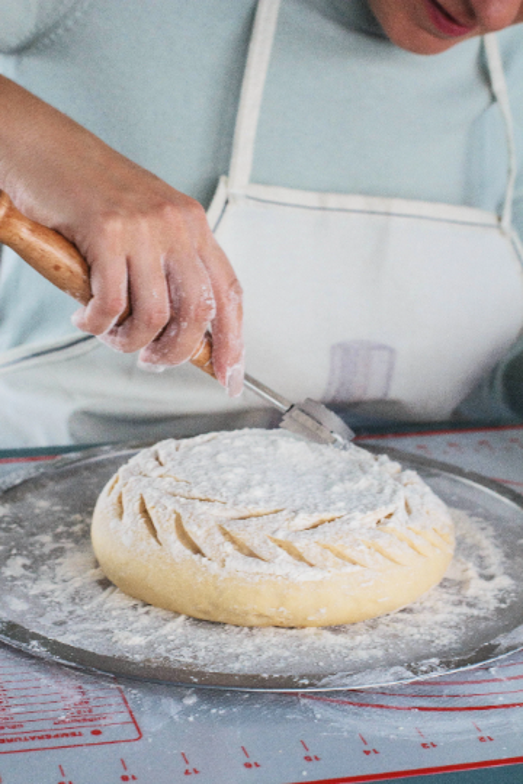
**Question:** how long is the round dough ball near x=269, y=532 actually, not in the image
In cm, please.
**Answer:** roughly 18.3 cm

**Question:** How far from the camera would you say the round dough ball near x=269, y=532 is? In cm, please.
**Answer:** roughly 59.0 cm

